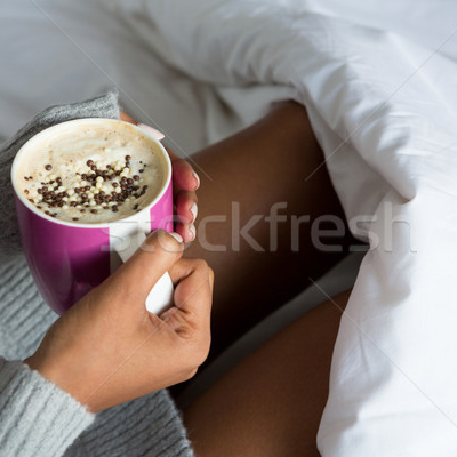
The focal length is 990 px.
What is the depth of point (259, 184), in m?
0.71
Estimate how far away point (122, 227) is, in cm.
52.8
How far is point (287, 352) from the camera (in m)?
0.64
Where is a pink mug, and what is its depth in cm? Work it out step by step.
Location: (88, 243)
Edges: (61, 312), (125, 122)
Apparent span = sqrt((125 - 61)^2 + (312 - 122)^2) = 200 px
Physical span: about 11.0 cm
Distance = focal length * physical span / apparent span = 990 * 11.0 / 200 = 54.5 cm
